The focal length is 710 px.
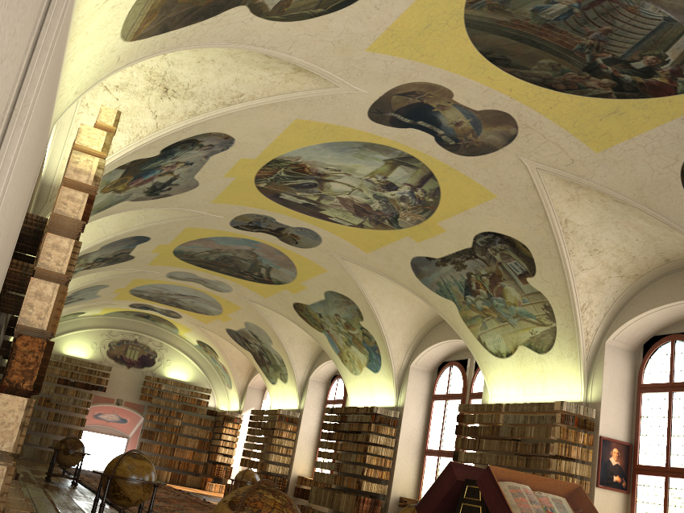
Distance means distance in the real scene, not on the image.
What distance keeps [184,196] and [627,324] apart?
9.82 metres

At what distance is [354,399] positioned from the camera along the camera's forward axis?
79.6 ft

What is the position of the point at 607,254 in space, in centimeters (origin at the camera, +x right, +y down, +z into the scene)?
(514, -5, 1387)

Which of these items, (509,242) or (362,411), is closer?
(509,242)

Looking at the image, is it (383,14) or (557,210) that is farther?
(557,210)

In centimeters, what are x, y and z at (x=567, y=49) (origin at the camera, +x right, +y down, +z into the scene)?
(300, -275, 956)

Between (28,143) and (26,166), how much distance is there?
557mm

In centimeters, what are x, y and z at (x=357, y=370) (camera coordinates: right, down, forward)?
(51, 382, 2380)

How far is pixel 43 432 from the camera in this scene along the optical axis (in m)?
33.1

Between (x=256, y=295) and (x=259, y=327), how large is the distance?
3372 millimetres

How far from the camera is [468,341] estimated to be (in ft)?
59.2

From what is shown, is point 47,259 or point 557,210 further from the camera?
point 557,210

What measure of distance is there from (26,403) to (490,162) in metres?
8.89

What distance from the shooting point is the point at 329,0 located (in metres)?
8.34

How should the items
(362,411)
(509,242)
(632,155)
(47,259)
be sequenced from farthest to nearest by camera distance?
(362,411), (509,242), (632,155), (47,259)

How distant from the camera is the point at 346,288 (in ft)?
68.7

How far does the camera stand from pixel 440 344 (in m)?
20.8

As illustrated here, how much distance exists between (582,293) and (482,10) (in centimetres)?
735

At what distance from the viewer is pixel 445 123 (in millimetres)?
11987

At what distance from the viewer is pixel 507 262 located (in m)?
15.2

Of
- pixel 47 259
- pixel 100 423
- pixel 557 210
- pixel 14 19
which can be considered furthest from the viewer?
pixel 100 423

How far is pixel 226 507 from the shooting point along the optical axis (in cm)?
611

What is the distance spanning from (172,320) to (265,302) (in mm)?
10330
